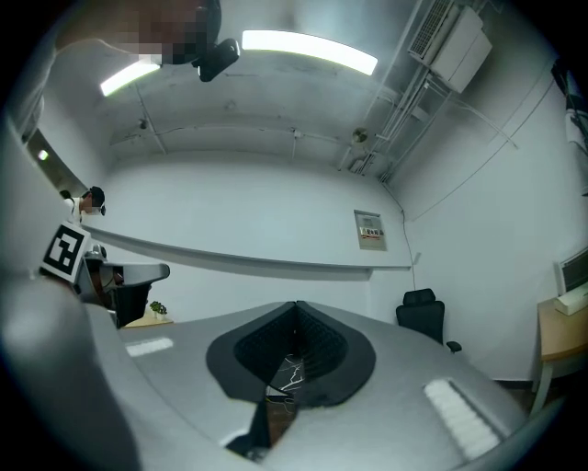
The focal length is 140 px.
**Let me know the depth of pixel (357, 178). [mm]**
approx. 2021 millimeters

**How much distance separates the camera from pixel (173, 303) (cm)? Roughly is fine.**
approx. 105 centimeters

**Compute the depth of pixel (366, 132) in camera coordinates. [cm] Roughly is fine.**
approx. 131 centimeters

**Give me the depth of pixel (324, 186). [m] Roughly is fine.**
approx. 1.81 meters

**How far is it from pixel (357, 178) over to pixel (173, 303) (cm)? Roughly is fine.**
approx. 290 centimeters

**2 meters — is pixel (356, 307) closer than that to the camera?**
yes

